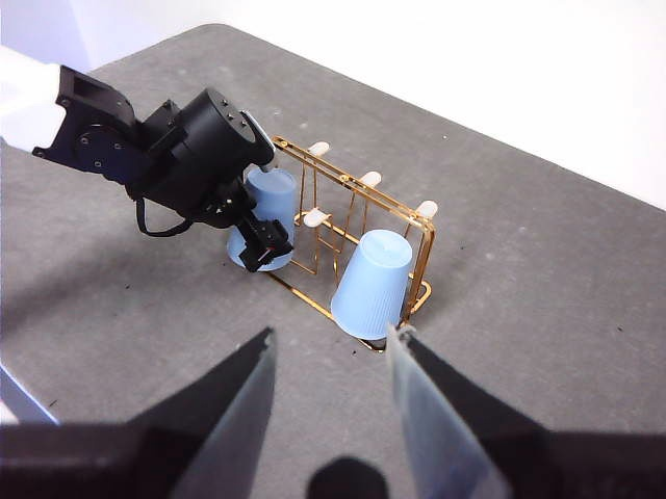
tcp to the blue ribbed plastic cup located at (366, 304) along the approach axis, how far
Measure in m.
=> 0.317 m
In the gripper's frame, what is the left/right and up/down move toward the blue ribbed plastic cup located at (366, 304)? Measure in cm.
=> 2.7 cm to the right, 15.8 cm down
